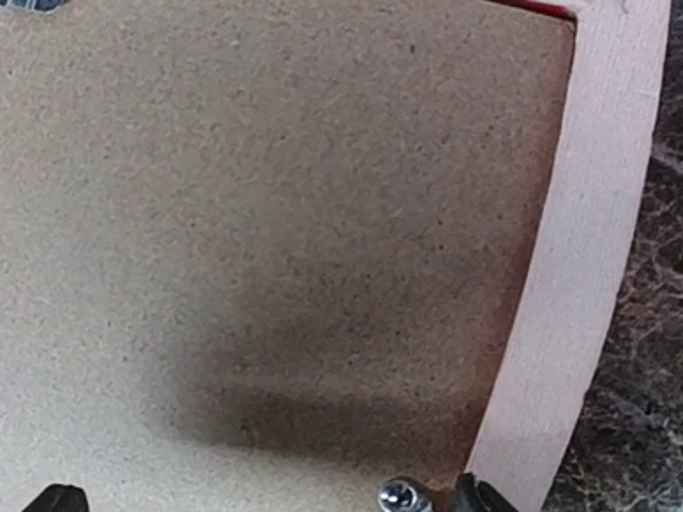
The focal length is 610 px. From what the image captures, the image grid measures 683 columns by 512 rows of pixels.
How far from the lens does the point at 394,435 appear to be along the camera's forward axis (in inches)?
4.32

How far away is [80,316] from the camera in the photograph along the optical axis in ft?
0.371

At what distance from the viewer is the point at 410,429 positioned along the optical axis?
10.9cm

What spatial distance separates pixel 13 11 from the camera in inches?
4.22

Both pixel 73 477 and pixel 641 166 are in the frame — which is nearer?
pixel 641 166

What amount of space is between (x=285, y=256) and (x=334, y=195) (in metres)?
0.014

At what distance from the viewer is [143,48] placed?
0.107 m

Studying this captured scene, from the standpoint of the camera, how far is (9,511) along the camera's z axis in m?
0.120

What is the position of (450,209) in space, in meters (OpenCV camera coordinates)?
(0.019, -0.008, 0.105)

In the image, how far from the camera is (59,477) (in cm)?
11.8

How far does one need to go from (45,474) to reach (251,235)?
0.238ft

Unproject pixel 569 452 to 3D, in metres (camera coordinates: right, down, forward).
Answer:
(0.048, 0.041, 0.116)

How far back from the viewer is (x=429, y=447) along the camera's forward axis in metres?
0.109

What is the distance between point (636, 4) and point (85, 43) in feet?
0.346

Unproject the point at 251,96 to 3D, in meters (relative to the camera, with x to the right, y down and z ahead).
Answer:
(-0.016, -0.029, 0.107)

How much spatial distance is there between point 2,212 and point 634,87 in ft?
0.411

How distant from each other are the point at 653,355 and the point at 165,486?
4.02 inches

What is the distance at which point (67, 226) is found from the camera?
0.112m
